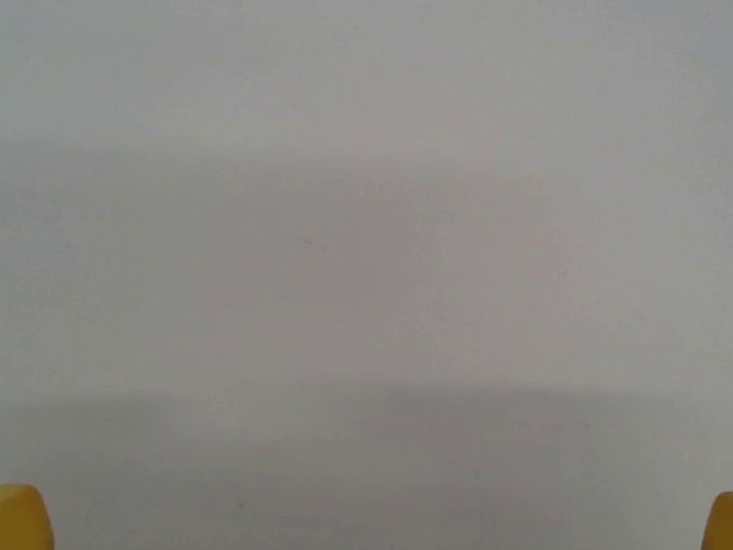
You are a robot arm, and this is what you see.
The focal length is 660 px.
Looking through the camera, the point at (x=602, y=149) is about 22 cm away.
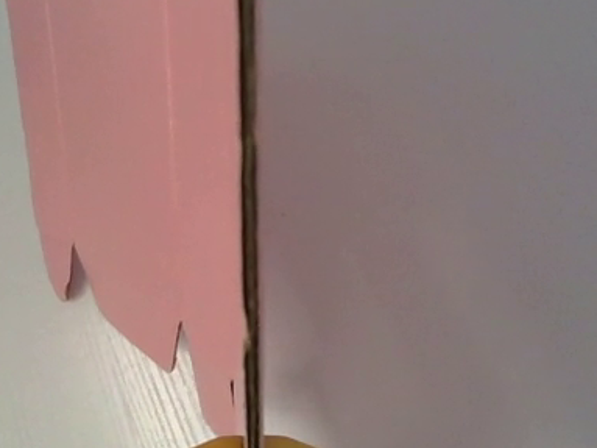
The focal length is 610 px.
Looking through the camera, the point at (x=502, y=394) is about 24 cm away.
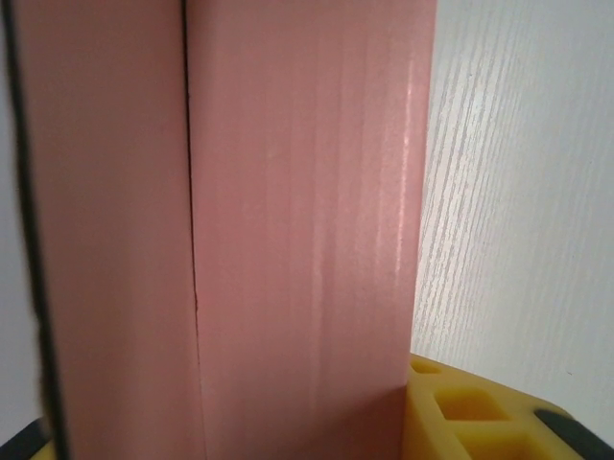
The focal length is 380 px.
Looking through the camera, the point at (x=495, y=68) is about 16 cm away.
